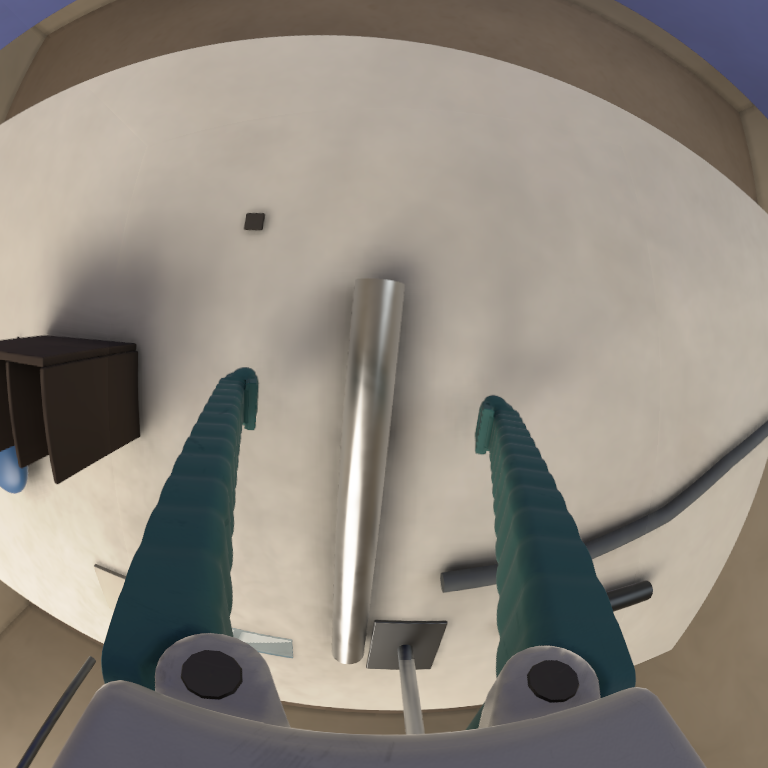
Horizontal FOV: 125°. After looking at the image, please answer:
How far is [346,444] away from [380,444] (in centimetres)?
3.0

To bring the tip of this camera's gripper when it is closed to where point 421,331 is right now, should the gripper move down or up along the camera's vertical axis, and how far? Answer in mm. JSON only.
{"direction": "up", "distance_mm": 71}

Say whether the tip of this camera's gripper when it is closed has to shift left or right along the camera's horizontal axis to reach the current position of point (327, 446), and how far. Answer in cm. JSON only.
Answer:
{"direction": "left", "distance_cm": 4.3}

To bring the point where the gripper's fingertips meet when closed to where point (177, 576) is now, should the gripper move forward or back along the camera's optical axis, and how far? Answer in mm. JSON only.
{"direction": "back", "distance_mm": 245}

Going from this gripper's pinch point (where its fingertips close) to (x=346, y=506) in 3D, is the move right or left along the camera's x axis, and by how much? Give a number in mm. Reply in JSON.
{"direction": "left", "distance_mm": 22}

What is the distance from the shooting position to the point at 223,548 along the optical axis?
0.08 metres

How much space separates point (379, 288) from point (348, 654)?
0.43m

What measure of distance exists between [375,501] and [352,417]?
0.281ft

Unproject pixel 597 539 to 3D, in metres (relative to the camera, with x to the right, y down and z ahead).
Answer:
(0.281, 0.205, 0.372)

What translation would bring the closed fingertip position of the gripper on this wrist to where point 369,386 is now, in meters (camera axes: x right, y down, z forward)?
(0.001, -0.019, -0.009)

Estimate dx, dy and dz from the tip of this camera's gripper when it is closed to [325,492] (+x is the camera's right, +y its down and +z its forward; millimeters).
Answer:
(-48, 94, 53)

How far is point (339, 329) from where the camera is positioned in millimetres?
327

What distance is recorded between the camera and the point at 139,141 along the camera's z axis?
0.28 m

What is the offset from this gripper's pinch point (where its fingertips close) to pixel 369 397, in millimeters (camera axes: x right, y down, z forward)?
(1, -9, -7)

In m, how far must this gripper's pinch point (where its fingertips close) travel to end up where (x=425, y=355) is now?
0.08

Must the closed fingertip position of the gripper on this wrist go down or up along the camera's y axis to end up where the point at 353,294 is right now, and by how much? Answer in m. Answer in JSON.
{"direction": "up", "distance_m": 0.099}

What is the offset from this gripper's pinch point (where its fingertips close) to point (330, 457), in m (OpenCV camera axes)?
(-0.041, 0.054, 0.046)

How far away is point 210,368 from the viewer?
0.33m

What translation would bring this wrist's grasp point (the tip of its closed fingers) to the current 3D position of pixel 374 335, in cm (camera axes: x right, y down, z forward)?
(0.6, -6.0, -1.6)

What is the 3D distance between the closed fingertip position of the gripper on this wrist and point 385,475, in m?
0.09
